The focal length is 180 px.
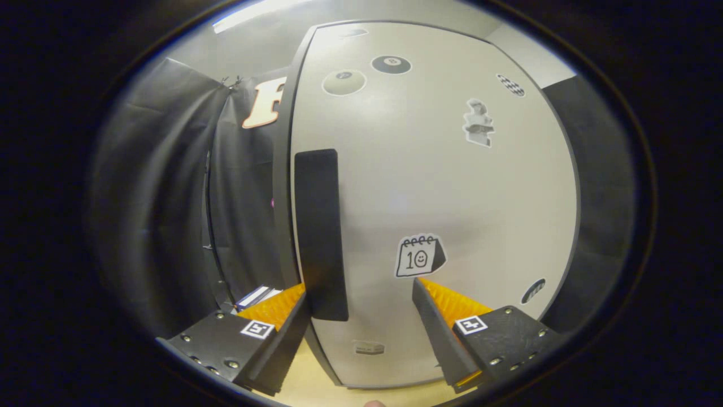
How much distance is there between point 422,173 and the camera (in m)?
0.141

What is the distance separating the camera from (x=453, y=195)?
14.0cm

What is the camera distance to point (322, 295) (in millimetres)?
113

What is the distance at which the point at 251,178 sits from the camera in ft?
2.024

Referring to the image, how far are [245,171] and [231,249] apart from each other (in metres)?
0.371

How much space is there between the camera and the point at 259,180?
62.3 cm

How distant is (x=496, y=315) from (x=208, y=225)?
2.941 feet

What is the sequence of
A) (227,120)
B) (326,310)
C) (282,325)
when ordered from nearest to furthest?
1. (282,325)
2. (326,310)
3. (227,120)

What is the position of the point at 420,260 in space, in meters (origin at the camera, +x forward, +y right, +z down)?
(0.142, 0.045, 0.046)

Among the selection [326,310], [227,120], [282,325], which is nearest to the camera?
[282,325]

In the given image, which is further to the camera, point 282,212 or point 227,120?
point 227,120

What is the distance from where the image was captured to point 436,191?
0.461 ft

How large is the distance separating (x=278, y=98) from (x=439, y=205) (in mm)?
827

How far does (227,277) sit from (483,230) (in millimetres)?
895

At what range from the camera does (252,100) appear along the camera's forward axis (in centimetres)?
58.4

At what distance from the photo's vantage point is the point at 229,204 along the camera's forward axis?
59.9 cm

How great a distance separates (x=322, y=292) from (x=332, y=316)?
25mm

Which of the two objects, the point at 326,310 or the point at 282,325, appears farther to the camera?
the point at 326,310

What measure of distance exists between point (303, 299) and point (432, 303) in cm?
8.5

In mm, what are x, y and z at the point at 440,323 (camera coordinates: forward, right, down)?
(78, 41, 71)

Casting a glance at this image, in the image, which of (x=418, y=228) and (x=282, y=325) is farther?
(x=418, y=228)

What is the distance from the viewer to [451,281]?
14.2 centimetres

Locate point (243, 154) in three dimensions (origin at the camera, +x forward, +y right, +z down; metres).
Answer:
(0.604, -0.500, -0.267)
